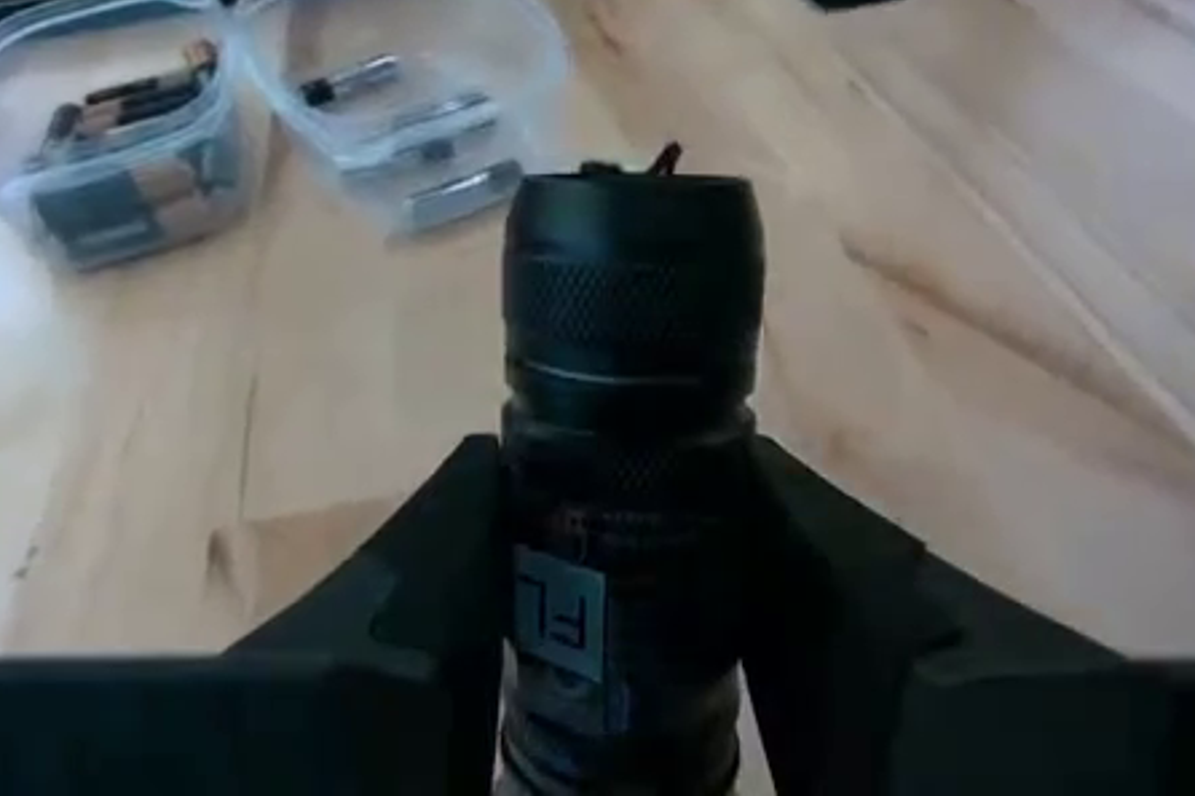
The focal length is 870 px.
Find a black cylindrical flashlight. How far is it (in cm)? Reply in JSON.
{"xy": [630, 245], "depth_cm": 8.3}
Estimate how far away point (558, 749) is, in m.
0.09
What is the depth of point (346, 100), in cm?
36.2
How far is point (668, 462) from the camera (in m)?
0.09
